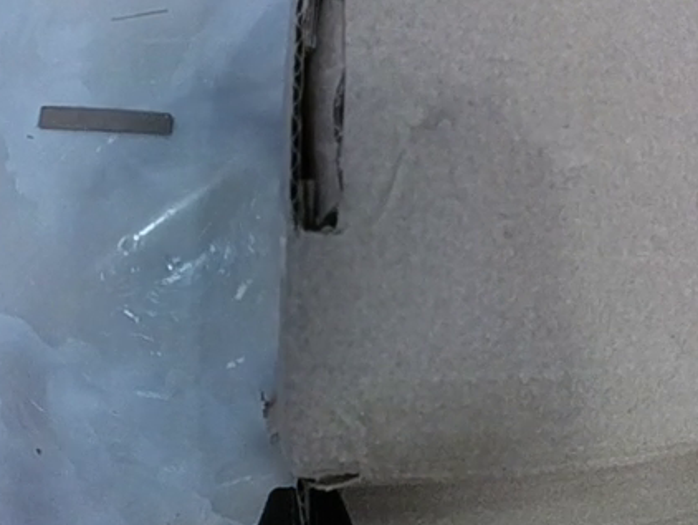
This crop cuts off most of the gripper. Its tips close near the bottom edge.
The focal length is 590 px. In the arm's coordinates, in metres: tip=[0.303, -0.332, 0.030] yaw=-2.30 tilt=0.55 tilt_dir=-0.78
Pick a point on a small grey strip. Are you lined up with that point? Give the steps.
Small grey strip: at (55, 118)
Spot straight below the gripper: (298, 476)
Gap right in the image ≈ -0.052 m
Gap up in the image ≈ 0.076 m
Image right, in the arm's axes = (cos(yaw), sin(yaw)) = (cos(-2.30), sin(-2.30)) = (-0.666, -0.746)
Image up, in the arm's axes = (-sin(yaw), cos(yaw)) = (0.746, -0.666)
Move = gap right × image right + gap up × image up = -0.052 × (-0.666, -0.746) + 0.076 × (0.746, -0.666) = (0.091, -0.012) m
New position = tip + move = (0.303, -0.332) + (0.091, -0.012) = (0.394, -0.344) m
Distance to move = √(0.091² + (-0.012)²) = 0.092 m
Lined up (within 0.02 m)? 0.092 ≥ 0.02, so no
